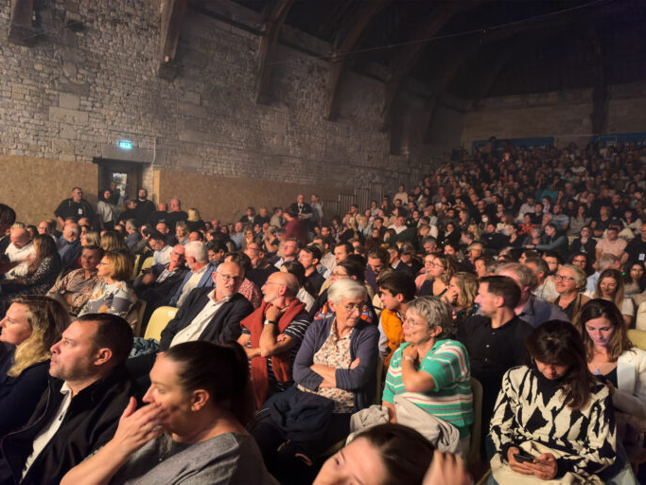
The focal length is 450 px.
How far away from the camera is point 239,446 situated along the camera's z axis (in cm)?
137

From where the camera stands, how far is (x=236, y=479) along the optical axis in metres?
1.33

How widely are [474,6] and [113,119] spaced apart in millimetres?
10371

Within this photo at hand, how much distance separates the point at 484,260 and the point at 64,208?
8.87 m

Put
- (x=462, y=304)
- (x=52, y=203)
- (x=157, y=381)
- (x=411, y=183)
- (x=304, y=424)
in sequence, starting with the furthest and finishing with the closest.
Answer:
(x=411, y=183), (x=52, y=203), (x=462, y=304), (x=304, y=424), (x=157, y=381)

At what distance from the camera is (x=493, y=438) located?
2146mm

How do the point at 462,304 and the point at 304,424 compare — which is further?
the point at 462,304

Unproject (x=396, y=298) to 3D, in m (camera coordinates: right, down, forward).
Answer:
(0.50, 0.38, 3.03)

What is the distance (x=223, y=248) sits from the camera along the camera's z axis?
510cm

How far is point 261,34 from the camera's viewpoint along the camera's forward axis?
489 inches

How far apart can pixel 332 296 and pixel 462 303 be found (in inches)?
59.6

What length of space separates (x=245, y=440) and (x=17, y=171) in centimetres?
1027

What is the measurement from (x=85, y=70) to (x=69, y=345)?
10035mm

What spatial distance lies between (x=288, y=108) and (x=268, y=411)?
1212 cm

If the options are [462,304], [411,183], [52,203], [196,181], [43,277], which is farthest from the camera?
[411,183]

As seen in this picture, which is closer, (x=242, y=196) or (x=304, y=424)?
(x=304, y=424)

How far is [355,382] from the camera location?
2404mm

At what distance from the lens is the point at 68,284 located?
4.14m

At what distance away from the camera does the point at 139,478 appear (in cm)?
138

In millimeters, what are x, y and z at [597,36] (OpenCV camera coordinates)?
(9349, -7009, 15256)

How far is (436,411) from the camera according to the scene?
2087 millimetres

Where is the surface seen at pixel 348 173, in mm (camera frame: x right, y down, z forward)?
(878, -2345, 15471)
